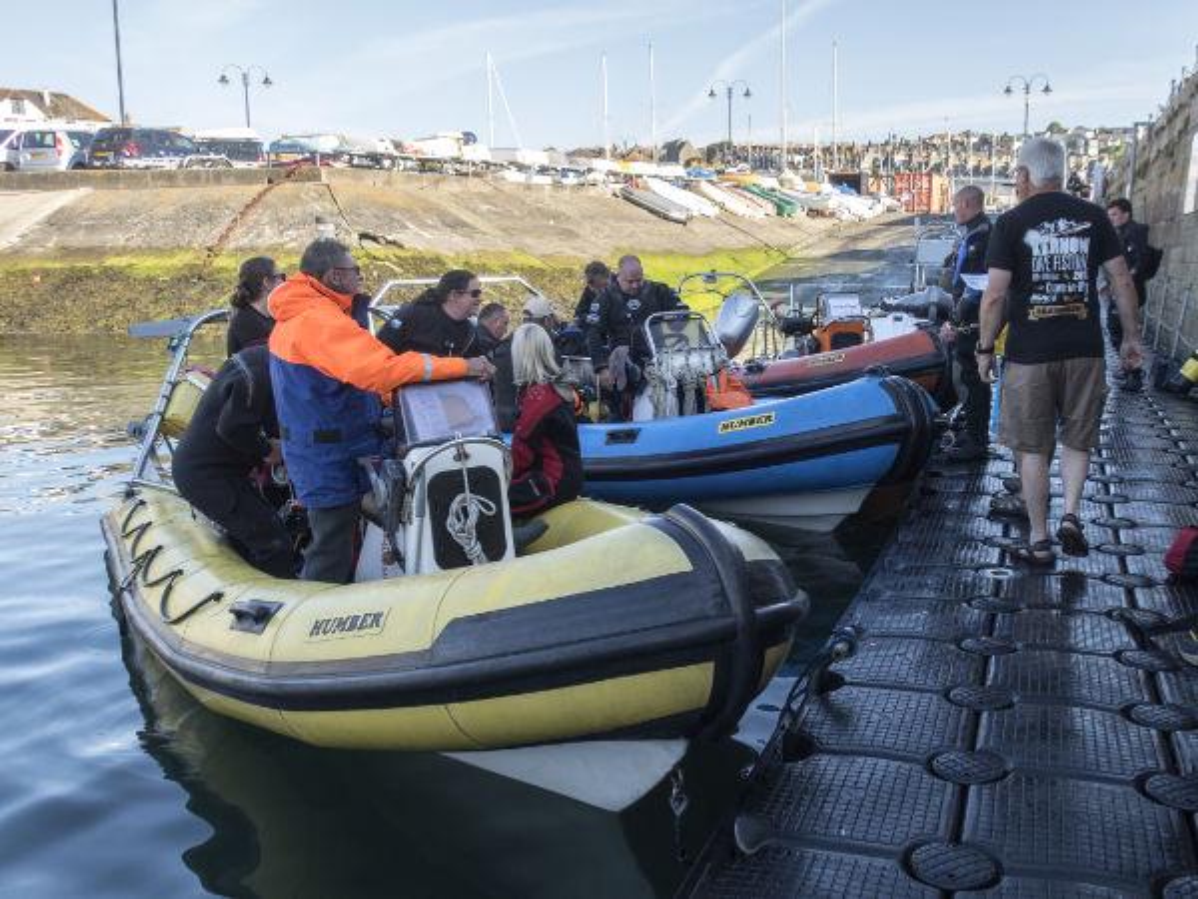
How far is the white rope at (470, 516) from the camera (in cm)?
397.9
